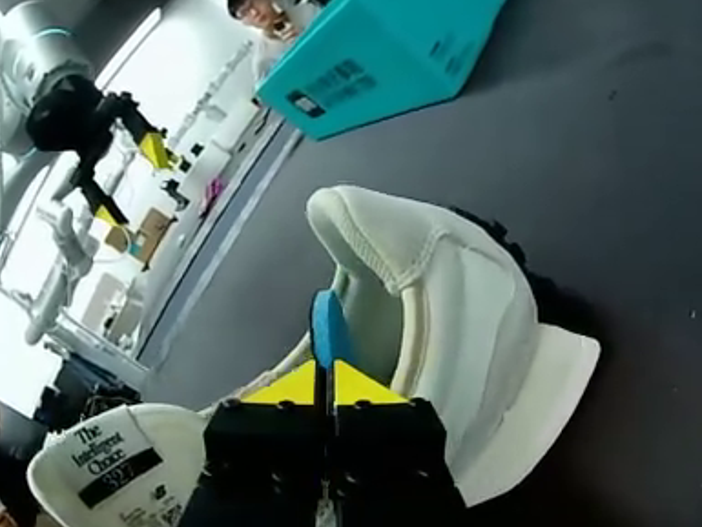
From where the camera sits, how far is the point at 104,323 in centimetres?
408.1

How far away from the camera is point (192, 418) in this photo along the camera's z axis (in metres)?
0.117

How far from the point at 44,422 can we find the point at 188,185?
4.313 meters

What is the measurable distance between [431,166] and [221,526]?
1.001 ft

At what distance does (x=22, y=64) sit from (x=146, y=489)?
50.9 centimetres

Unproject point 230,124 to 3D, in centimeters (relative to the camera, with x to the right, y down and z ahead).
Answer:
(-78.8, -90.1, 230.8)

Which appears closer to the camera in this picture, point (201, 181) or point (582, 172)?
point (582, 172)

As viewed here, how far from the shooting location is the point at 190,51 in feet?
12.815

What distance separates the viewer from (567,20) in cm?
24.6

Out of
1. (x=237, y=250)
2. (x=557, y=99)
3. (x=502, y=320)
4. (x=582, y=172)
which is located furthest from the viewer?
(x=237, y=250)

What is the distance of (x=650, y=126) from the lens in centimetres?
15.2

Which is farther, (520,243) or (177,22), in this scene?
(177,22)

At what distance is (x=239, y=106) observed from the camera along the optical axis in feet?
7.747

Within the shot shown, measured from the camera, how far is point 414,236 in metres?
0.107

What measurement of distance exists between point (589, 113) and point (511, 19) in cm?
21.6

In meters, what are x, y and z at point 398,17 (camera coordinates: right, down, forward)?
(0.046, -0.219, 0.291)

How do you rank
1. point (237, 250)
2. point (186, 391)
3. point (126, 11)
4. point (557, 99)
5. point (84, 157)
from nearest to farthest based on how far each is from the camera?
point (557, 99) → point (84, 157) → point (186, 391) → point (237, 250) → point (126, 11)

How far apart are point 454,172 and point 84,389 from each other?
8.174ft

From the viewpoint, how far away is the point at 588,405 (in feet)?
0.421

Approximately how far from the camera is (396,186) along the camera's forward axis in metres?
0.346

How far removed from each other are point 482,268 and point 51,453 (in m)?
0.154

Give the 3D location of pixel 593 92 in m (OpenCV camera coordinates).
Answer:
(0.163, -0.107, 0.198)

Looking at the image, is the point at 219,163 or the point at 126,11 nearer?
the point at 219,163
